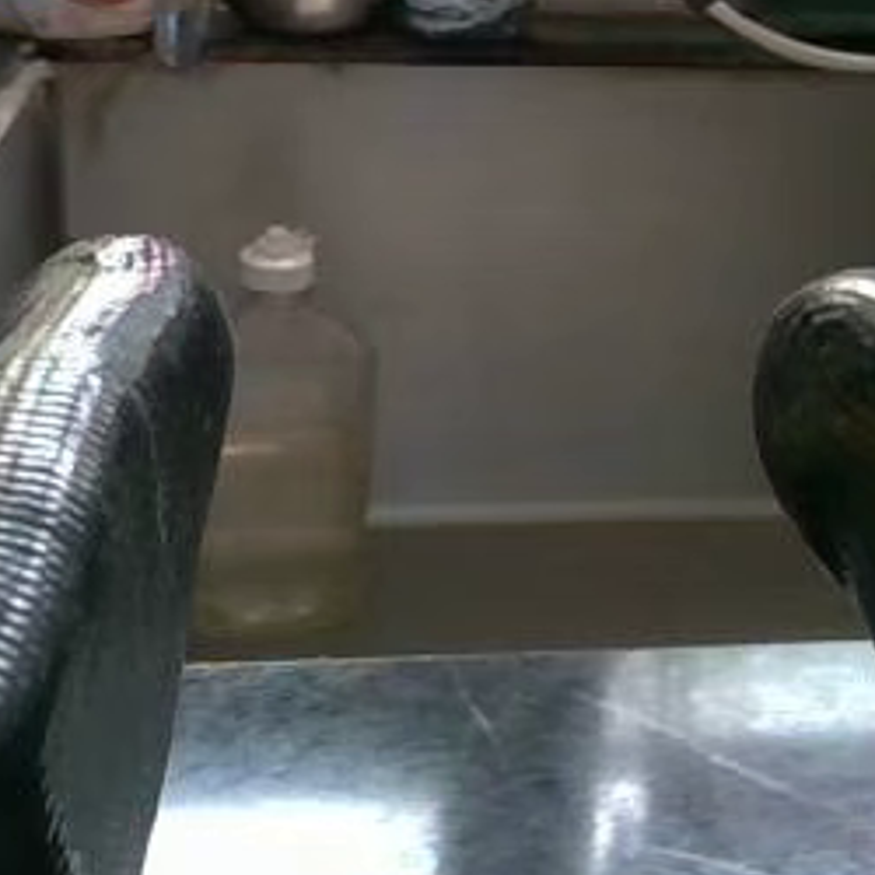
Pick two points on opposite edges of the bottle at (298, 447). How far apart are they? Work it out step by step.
Real span ≈ 14.5 cm
Endpoints: (273, 631), (318, 305)
Span in the image = √((318 − 273)² + (631 − 305)²) = 329 px
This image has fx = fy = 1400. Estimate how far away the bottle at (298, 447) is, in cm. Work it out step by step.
Depth = focal length × real span ÷ span in the image = 1400 × 14.5 ÷ 329 = 61.7 cm
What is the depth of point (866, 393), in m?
0.088
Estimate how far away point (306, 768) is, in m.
0.170
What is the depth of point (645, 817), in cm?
16.4
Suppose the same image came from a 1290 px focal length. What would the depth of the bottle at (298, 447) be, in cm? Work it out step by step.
Depth = focal length × real span ÷ span in the image = 1290 × 14.5 ÷ 329 = 56.9 cm
